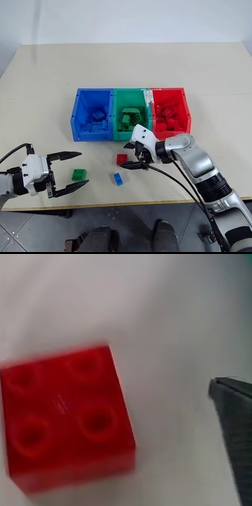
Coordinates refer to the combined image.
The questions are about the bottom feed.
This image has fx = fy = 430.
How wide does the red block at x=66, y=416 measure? 1.2 inches.
